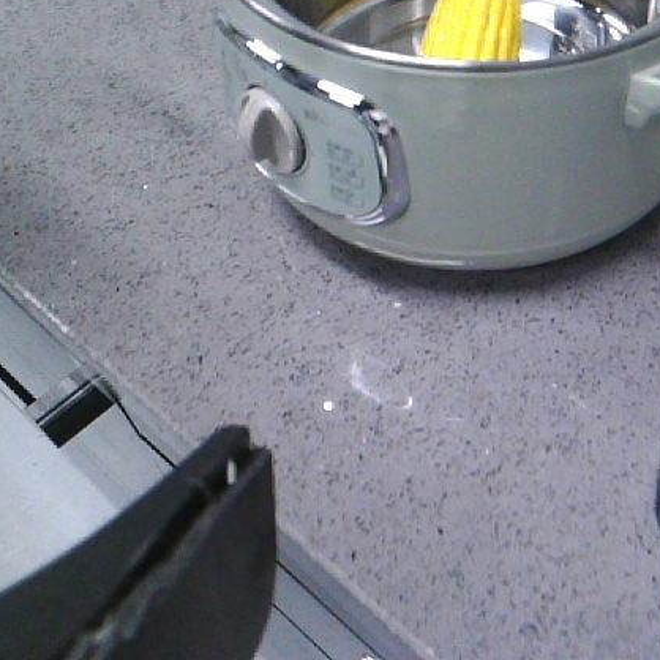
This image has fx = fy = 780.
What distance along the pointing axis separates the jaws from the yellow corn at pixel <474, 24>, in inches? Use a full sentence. Measured along the approach axis, the fingertips are short of the yellow corn at pixel <474, 24> by 11.6 in.
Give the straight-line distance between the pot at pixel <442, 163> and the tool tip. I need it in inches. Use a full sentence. The pot at pixel <442, 163> is located 8.3 in from the end effector's fingertips.
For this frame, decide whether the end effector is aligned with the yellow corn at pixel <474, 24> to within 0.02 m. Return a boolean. false
